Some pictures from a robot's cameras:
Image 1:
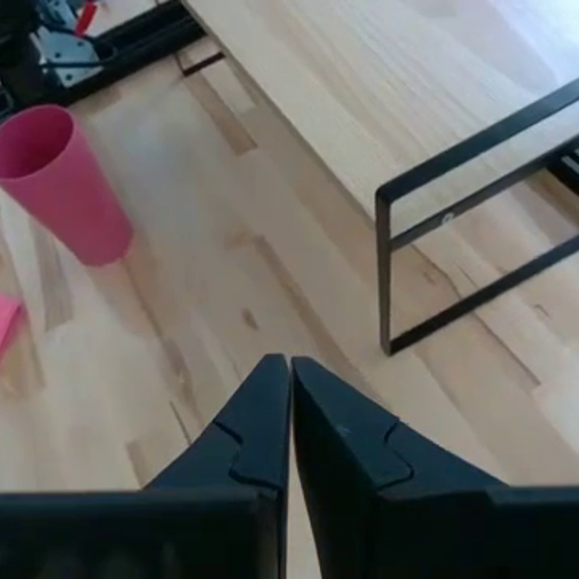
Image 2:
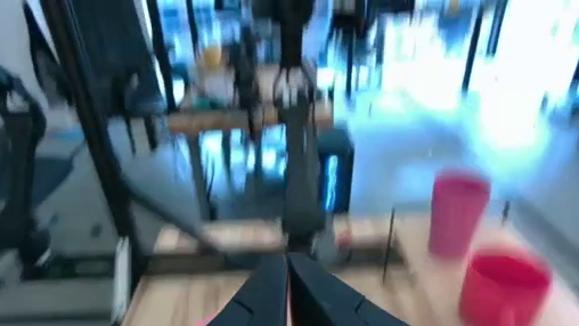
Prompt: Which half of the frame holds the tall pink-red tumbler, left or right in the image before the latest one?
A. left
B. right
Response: A. left

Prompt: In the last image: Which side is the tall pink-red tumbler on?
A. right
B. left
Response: A. right

